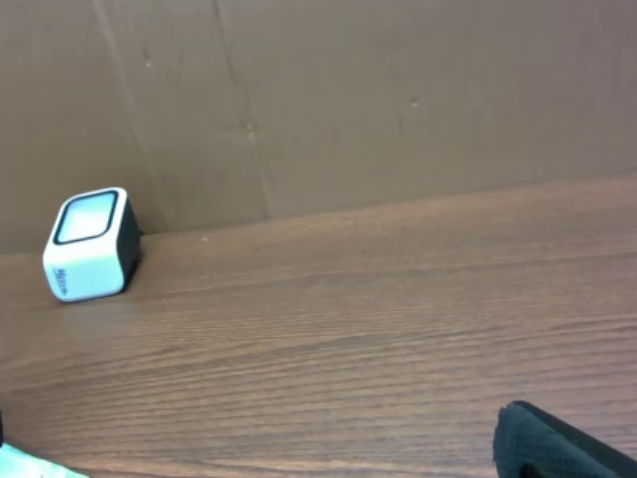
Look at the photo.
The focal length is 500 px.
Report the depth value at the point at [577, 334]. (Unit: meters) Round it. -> Around 0.37 meters.
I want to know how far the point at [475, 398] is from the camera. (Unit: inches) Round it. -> Its depth is about 13 inches.
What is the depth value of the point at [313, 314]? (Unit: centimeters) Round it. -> 45 centimeters.
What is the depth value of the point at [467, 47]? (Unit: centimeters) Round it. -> Depth: 55 centimeters.
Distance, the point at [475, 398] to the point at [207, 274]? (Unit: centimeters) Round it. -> The distance is about 32 centimeters.
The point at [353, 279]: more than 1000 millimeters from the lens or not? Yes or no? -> no
